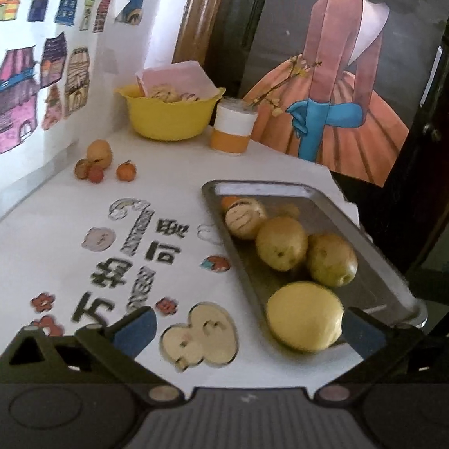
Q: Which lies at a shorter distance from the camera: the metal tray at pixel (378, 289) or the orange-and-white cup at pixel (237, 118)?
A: metal tray
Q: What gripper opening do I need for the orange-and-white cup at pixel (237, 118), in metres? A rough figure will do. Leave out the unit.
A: 0.07
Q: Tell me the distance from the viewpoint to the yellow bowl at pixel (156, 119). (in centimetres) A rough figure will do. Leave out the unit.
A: 48
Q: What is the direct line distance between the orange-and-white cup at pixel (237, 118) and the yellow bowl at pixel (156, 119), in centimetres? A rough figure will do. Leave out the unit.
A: 15
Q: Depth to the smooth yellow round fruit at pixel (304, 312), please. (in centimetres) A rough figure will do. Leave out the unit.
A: 21
